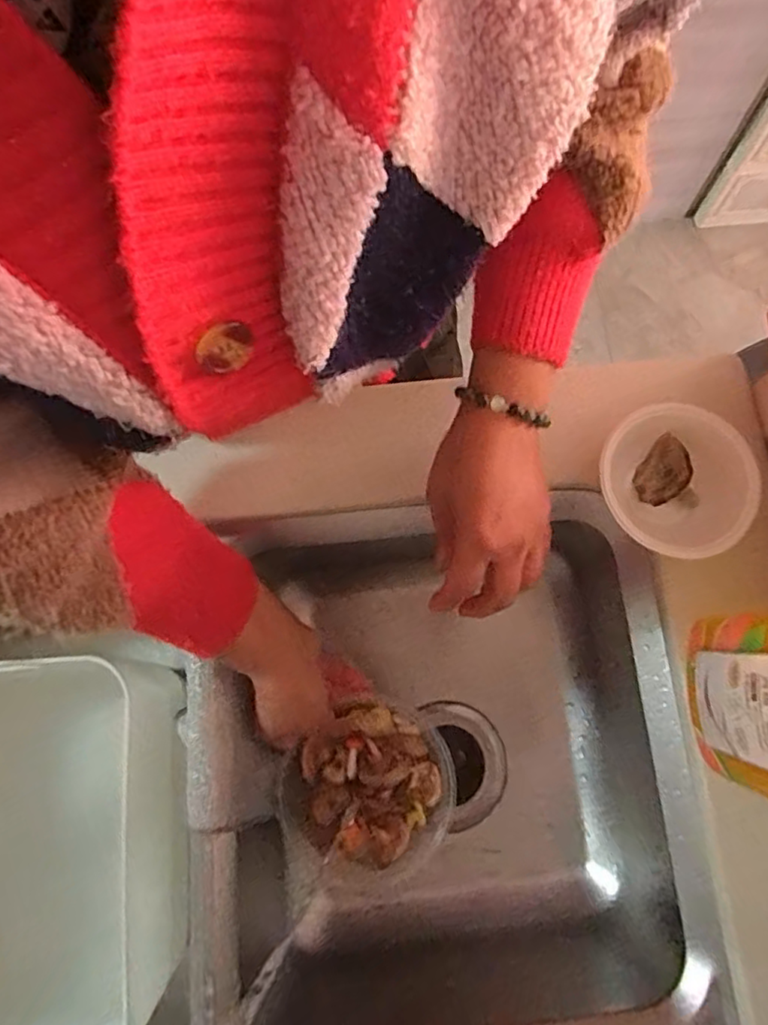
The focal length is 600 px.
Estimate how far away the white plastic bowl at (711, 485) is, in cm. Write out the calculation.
Edges: (599, 481), (762, 481)
Physical span: about 11.9 cm
Span in pixels = 762 - 599 = 163 px
Depth = focal length * physical span / span in pixels = 600 * 11.9 / 163 = 43.8 cm
